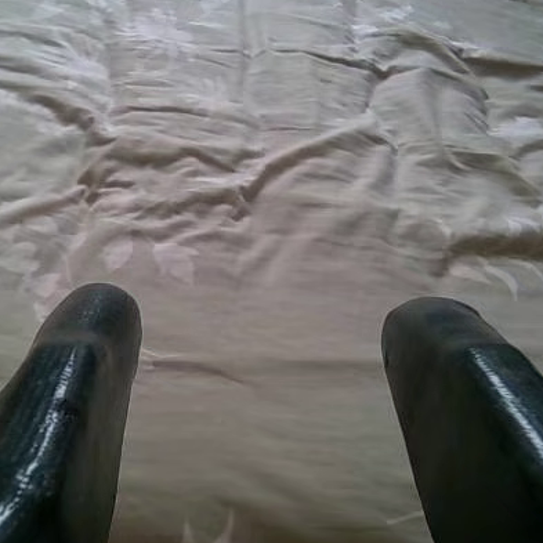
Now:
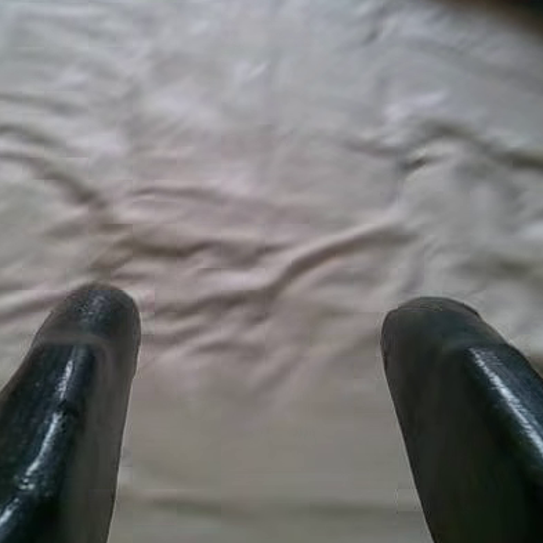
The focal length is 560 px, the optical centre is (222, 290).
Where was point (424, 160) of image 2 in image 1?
[393, 71]
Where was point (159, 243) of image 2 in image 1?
[144, 154]
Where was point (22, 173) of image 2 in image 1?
[11, 98]
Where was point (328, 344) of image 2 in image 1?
[306, 233]
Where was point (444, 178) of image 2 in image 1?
[413, 86]
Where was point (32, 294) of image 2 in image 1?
[31, 202]
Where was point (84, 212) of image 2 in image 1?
[72, 130]
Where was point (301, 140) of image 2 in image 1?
[274, 57]
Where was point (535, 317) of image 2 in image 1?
[499, 202]
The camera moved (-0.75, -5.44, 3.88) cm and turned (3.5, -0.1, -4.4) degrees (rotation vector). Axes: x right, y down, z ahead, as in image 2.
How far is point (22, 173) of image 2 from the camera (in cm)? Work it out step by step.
Match in image 1: (11, 98)
Lens distortion: small
Without the rotation = (11, 98) rotated by (-3.5, 0.1, 4.4) degrees = (30, 120)
Shift in y = 120 − 173 = -53 px
Pixels from centre = 120 − 290 = -170 px
Depth = (focal length × move down − pixels from centre × move ahead) ÷ shift = (560 × (-5.44) − (-170) × 3.88) ÷ (-53) = (-3046.4 − (-659.6)) ÷ (-53) = -2386.8 ÷ (-53) = 45.0 cm
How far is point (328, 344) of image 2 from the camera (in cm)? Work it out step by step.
Match in image 1: (306, 233)
Lens distortion: small
Without the rotation = (306, 233) rotated by (-3.5, 0.1, 4.4) degrees = (309, 274)
Shift in y = 274 − 344 = -70 px
Pixels from centre = 274 − 290 = -16 px
Depth = (focal length × move down − pixels from centre × move ahead) ÷ shift = (560 × (-5.44) − (-16) × 3.88) ÷ (-70) = (-3046.4 − (-62.08)) ÷ (-70) = -2984.32 ÷ (-70) = 42.6 cm
